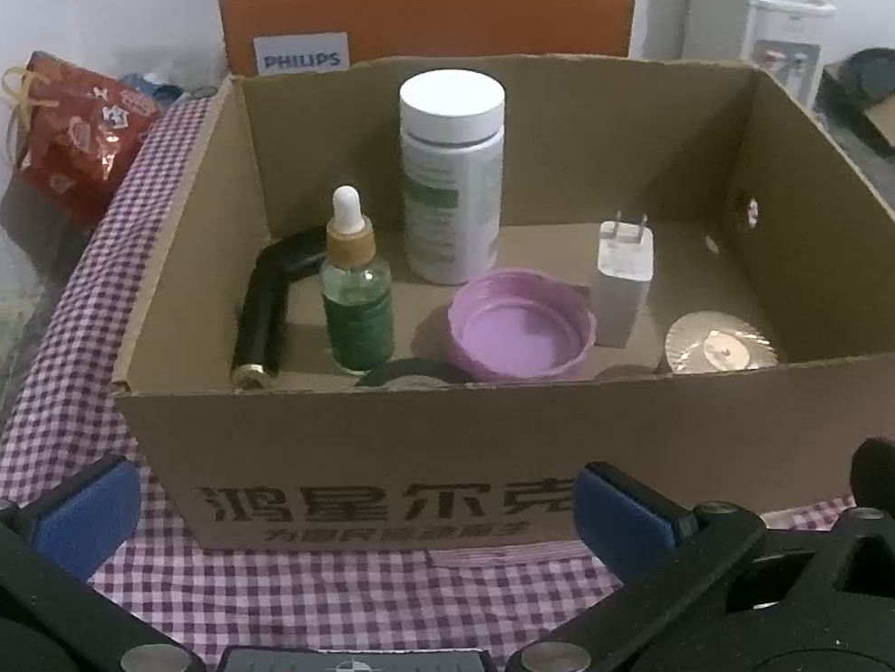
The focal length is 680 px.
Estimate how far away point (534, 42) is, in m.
0.591
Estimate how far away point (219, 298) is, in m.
0.285
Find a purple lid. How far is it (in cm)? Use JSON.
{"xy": [520, 326], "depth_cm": 32.7}
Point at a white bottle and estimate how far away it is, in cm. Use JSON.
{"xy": [451, 177], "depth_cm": 30.2}
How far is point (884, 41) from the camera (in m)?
1.376
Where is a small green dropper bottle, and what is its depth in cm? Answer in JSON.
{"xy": [355, 289], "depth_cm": 28.2}
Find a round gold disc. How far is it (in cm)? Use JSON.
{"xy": [718, 346], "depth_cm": 26.4}
